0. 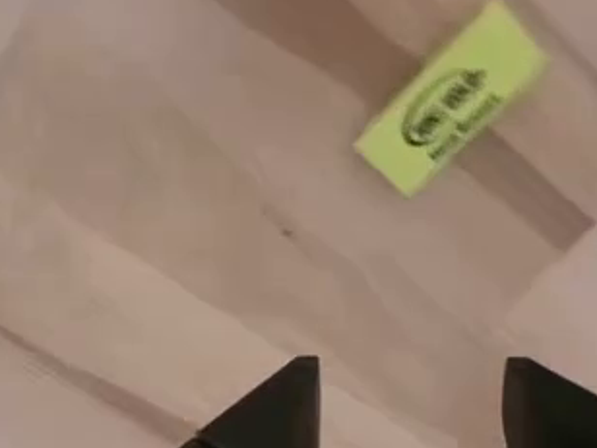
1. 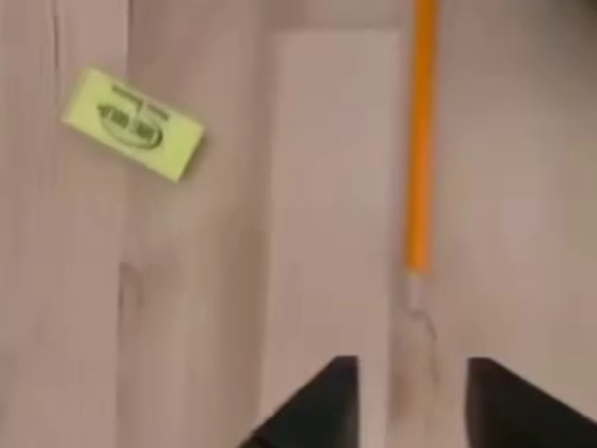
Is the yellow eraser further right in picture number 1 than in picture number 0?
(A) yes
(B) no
(B) no
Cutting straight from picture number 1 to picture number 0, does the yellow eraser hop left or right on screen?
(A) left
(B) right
(B) right
